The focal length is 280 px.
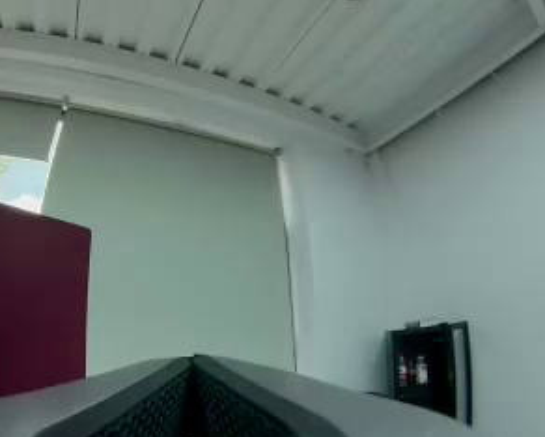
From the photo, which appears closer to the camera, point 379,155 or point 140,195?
point 140,195

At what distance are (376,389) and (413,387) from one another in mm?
349

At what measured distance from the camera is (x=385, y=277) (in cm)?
252.7

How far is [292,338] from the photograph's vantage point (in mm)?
1977

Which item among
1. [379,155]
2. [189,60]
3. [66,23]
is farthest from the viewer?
[379,155]

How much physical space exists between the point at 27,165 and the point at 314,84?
225.2 cm

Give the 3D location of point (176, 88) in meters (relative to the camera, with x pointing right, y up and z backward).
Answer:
(-0.651, 0.944, -1.830)

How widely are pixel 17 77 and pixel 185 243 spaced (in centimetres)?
160.6

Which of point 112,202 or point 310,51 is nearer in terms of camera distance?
point 112,202

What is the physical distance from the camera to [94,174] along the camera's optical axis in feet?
4.944

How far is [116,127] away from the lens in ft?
5.598

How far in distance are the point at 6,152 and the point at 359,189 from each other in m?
2.887

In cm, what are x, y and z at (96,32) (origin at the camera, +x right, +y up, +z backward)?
(-110.5, 128.1, -143.4)

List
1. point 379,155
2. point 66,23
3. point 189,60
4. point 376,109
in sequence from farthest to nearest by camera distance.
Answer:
point 379,155
point 376,109
point 189,60
point 66,23

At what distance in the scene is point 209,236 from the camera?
1.860 m

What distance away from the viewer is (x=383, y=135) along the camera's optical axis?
8.952 ft

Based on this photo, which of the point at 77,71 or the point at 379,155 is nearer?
the point at 77,71

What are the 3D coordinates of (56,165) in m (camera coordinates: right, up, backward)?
(-1.297, 0.340, -1.377)

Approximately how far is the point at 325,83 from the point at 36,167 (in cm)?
227.8

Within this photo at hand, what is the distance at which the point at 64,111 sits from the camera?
4.948ft

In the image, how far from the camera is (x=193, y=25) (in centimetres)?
159.6

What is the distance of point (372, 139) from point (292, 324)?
194.1 cm

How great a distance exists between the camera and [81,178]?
144.7 centimetres
